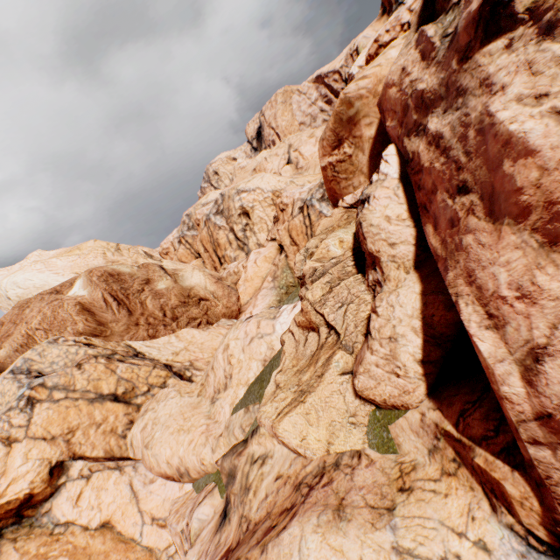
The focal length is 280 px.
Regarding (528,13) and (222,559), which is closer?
(528,13)

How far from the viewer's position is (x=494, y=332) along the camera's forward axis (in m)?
3.26

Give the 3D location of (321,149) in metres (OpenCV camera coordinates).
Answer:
(1.33, -4.18, 8.95)

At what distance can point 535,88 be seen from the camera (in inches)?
117

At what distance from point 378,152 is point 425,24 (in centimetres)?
268

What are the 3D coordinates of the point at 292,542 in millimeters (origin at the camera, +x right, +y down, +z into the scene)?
(195, 4029, 4305)

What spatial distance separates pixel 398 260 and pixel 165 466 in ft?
39.1

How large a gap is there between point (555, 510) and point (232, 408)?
10.3m

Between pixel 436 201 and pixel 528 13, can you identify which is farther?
pixel 436 201

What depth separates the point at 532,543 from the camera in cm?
327

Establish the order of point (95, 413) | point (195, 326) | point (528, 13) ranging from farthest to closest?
point (195, 326) > point (95, 413) > point (528, 13)

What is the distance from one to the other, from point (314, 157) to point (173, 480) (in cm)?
5665

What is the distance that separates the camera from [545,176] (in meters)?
2.75

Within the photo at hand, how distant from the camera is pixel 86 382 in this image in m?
15.0

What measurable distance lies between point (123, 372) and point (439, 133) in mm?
18539

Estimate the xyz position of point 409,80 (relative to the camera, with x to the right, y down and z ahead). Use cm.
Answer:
(249, -382, 538)

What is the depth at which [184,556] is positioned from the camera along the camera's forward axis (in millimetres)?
9375

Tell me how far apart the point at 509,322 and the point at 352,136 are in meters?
6.78

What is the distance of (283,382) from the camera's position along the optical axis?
329 inches

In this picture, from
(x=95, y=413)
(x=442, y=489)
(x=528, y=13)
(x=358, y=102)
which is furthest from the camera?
(x=95, y=413)

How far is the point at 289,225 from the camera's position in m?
29.0

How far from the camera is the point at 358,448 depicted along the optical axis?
584 centimetres

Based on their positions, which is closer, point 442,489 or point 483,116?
point 483,116
